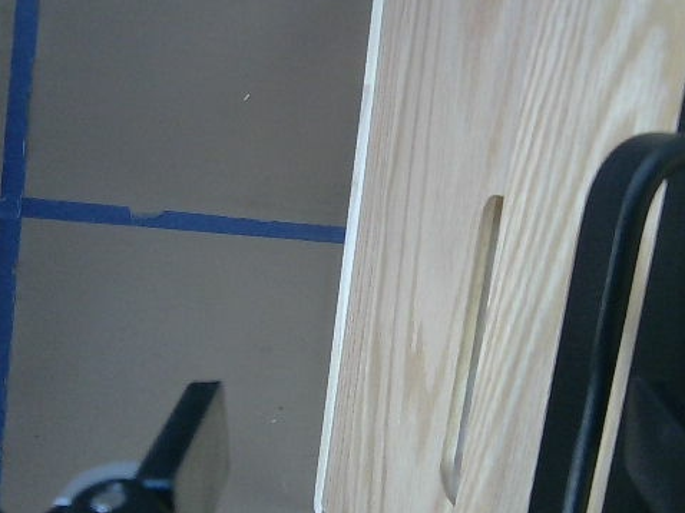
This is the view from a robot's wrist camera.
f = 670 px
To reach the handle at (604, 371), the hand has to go right.
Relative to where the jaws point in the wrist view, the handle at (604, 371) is 0.014m up.
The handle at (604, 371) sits 0.141m from the camera.
